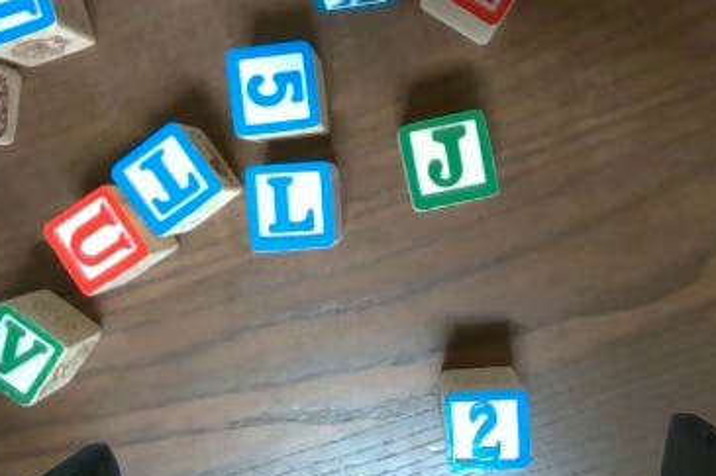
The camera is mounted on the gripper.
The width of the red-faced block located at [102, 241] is 3.2 centimeters.
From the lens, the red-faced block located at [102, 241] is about 22.6 centimeters away.
